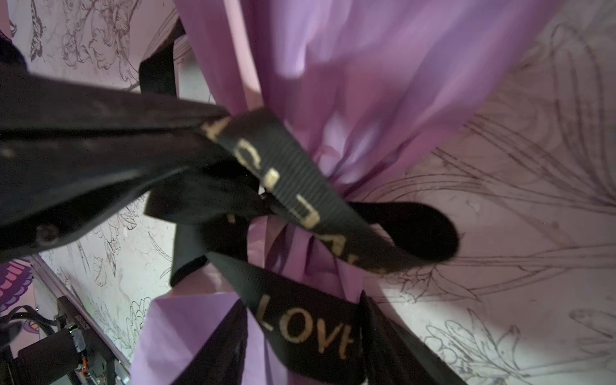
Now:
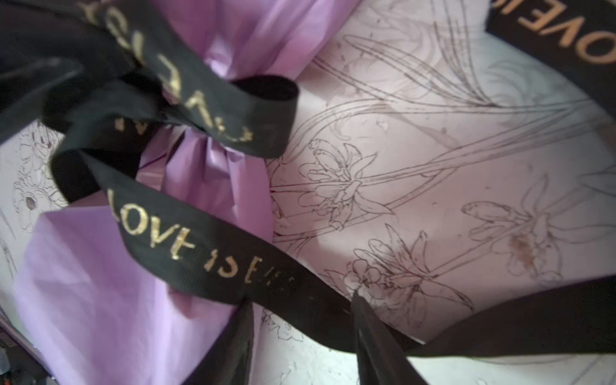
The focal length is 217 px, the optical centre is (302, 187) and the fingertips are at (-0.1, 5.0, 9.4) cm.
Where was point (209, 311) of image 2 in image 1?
out of view
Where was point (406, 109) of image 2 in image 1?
[506, 193]
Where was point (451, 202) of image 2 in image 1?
[556, 304]
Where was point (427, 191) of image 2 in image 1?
[524, 286]
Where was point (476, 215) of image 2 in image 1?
[590, 325]
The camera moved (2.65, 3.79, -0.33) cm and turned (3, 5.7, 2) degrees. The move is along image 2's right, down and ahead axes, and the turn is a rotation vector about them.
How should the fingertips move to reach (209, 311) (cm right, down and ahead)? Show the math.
Same point in image 1: out of view, so can't triangulate
Depth by eye ~ 8.2 cm
Right of the camera ~ -3.5 cm
Down from the camera ~ 4.4 cm
Offset = (right, down, depth) - fingertips = (-3.5, 4.4, 8.2) - (-0.1, 5.0, 9.4) = (-3.4, -0.6, -1.2) cm
Would closing now pinch that exact spot? maybe
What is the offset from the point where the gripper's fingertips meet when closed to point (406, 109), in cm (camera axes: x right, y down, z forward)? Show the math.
Same point in image 1: (506, 193)
Lens distortion: small
With the camera's turn undone = (506, 193) rotated by (-3, -5.7, -2) degrees = (469, 197)
Disparity in y = 197 - 109 = 88 px
Pixels from centre = 197 - 187 = 10 px
Depth = (focal length * move down - pixels from centre * move ahead) / disparity = (217 * 3.79 - 10 * (-0.33)) / 88 = (822.43 - (-3.3)) / 88 = 825.73 / 88 = 9.4 cm
Right of the camera ~ 4.5 cm
Down from the camera ~ -3.2 cm
Offset = (right, down, depth) - fingertips = (4.5, -3.2, 9.4) - (-0.1, 5.0, 9.4) = (4.6, -8.2, 0.0) cm
Would closing now pinch that exact spot? no
